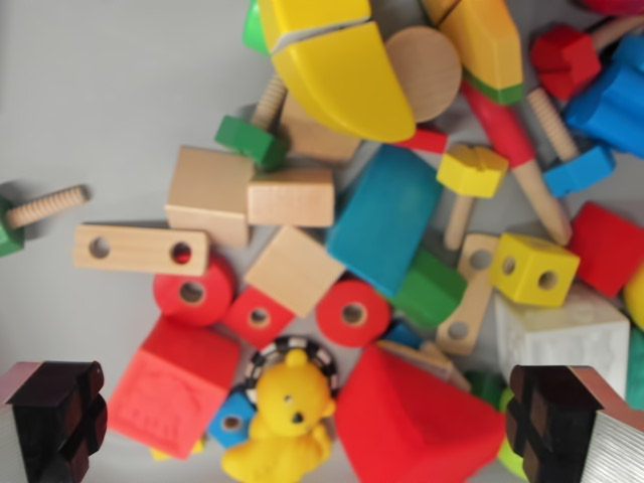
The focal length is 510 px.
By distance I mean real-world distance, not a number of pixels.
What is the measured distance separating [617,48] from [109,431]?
0.394m

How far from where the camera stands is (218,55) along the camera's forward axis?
0.278 m

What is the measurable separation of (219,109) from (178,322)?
131 millimetres

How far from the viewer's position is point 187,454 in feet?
0.983

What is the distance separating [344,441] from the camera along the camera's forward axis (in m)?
0.326

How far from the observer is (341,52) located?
0.680 feet

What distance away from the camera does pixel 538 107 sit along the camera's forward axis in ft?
0.908

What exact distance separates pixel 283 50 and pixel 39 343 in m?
0.254

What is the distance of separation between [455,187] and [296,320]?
0.437 ft

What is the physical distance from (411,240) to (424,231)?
0.040 feet

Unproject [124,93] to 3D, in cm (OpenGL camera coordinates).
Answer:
(-11.3, 8.3, -28.4)

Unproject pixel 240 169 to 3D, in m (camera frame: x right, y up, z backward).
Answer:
(-0.050, 0.042, -0.290)

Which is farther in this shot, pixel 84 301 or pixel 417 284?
pixel 84 301

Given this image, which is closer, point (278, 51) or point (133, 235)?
point (278, 51)

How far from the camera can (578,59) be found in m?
0.249

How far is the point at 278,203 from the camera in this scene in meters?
0.261

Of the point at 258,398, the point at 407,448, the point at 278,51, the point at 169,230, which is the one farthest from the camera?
the point at 258,398

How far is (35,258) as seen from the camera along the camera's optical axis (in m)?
0.314

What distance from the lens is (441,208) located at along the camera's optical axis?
0.307 m

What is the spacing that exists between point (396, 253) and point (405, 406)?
0.281ft

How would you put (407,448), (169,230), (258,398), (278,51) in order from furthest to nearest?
(258,398) → (169,230) → (407,448) → (278,51)

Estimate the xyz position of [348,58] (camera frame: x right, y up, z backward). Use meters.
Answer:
(0.008, 0.075, -0.209)

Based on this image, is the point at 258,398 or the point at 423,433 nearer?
the point at 423,433
